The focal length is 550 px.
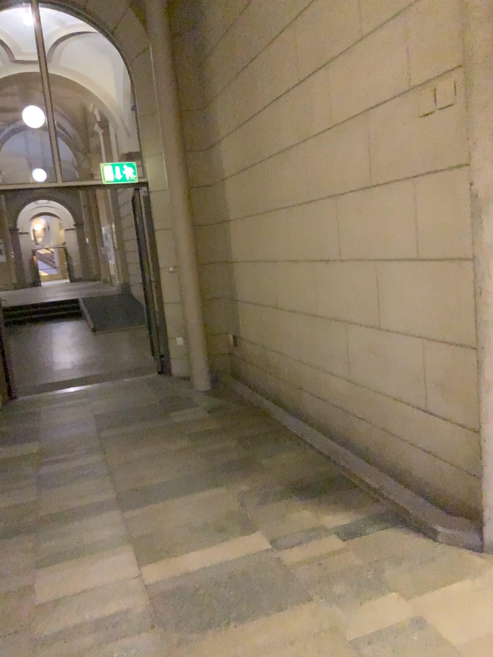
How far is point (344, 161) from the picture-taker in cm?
326

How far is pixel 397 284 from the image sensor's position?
294 centimetres

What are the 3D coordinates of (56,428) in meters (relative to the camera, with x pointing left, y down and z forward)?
(1.57, 0.89, 4.55)

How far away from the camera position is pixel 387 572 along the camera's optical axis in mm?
2273

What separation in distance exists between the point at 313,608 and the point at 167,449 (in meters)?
2.01

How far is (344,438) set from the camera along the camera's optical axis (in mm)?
3699

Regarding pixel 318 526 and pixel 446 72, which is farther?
pixel 318 526

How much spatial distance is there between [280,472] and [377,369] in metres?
0.87

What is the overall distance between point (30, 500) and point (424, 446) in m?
2.29

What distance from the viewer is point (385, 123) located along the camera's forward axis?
284cm

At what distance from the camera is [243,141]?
472 centimetres

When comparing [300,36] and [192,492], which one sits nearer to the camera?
[192,492]

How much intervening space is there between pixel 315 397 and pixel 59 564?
2137mm

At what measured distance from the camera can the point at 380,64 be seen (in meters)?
2.81

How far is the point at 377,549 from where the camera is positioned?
8.03 feet

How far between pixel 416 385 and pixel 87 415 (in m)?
3.05

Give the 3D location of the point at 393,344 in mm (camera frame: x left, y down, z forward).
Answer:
(-826, 127, 3068)

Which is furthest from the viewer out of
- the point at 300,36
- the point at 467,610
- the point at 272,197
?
the point at 272,197

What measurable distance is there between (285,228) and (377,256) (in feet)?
4.05

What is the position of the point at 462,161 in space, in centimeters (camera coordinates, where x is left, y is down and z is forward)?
(-92, -68, 233)

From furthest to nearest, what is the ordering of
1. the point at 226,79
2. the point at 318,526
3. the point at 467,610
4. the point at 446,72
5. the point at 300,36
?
1. the point at 226,79
2. the point at 300,36
3. the point at 318,526
4. the point at 446,72
5. the point at 467,610

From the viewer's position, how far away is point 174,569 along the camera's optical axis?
2426mm

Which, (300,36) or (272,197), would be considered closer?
(300,36)
